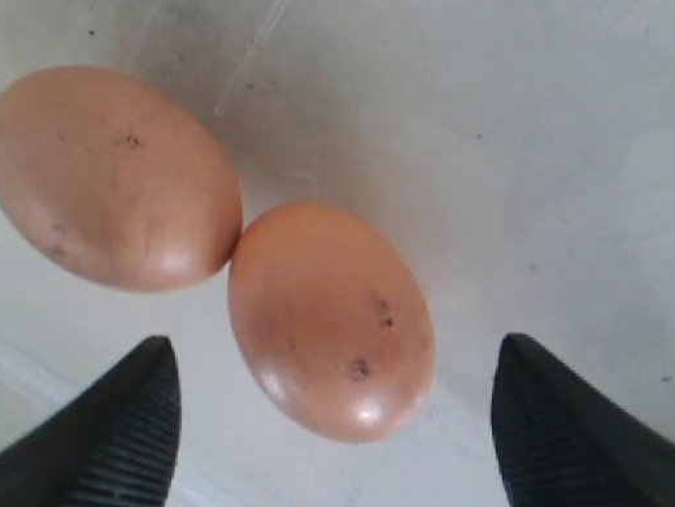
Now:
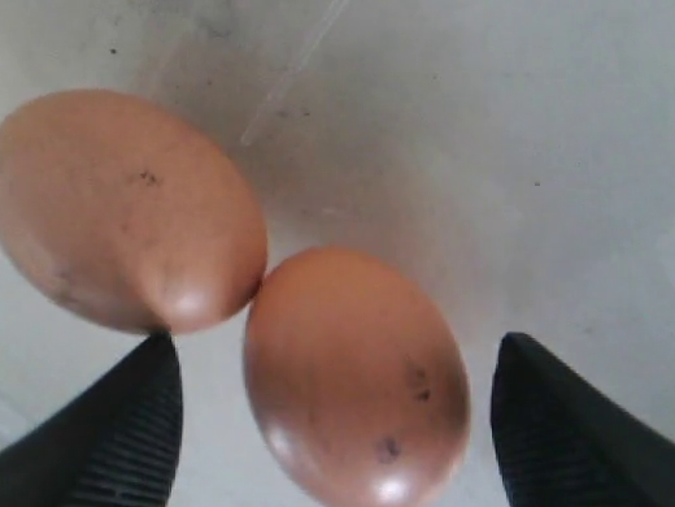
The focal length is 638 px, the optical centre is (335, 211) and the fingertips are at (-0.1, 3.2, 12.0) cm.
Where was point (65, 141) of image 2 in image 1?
[57, 109]
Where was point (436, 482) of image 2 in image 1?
[407, 403]
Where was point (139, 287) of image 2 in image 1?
[125, 241]
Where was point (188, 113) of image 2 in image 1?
[165, 86]
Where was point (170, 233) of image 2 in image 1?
[154, 191]
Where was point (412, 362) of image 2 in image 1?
[376, 295]
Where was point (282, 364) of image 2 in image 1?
[262, 304]
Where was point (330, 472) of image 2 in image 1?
[309, 391]
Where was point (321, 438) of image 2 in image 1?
[300, 360]
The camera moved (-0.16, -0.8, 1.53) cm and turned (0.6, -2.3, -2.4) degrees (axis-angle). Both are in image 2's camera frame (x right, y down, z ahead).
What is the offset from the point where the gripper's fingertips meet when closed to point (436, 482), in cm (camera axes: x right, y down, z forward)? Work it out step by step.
In image 1: (407, 403)
Lens distortion: small
With the camera's turn undone = (407, 403) rotated by (-0.6, 2.3, 2.4) degrees = (425, 415)
Disparity in y = 415 - 482 = -67 px
Pixels from centre = 415 - 211 = 204 px
Depth = (focal length × move down - pixels from centre × move ahead) / disparity = (638 × (-0.8) - 204 × 1.53) / (-67) = (-510.4 - 312.12) / (-67) = -822.52 / (-67) = 12.3 cm
Right of the camera = (x - centre x) × depth / focal length = (436 - 335) × 12.3 / 638 = 1.9 cm
Down from the camera = (y - centre y) × depth / focal length = (482 - 211) × 12.3 / 638 = 5.2 cm
Offset = (right, down, depth) - fingertips = (1.9, 5.2, 12.3) - (-0.1, 3.2, 12.0) = (2.0, 2.0, 0.3) cm
Would closing now pinch that exact spot? no
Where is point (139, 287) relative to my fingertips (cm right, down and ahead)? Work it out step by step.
In image 1: (125, 241)
Lens distortion: small
With the camera's turn undone = (125, 241) rotated by (-0.6, 2.3, 2.4) degrees = (152, 239)
Disparity in y = 239 - 287 = -48 px
Pixels from centre = 239 - 211 = 28 px
Depth = (focal length × move down - pixels from centre × move ahead) / disparity = (638 × (-0.8) - 28 × 1.53) / (-48) = (-510.4 - 42.84) / (-48) = -553.24 / (-48) = 11.5 cm
Right of the camera = (x - centre x) × depth / focal length = (139 - 335) × 11.5 / 638 = -3.5 cm
Down from the camera = (y - centre y) × depth / focal length = (287 - 211) × 11.5 / 638 = 1.4 cm
Offset = (right, down, depth) - fingertips = (-3.5, 1.4, 11.5) - (-0.1, 3.2, 12.0) = (-3.4, -1.8, -0.5) cm
Would closing now pinch that exact spot? maybe
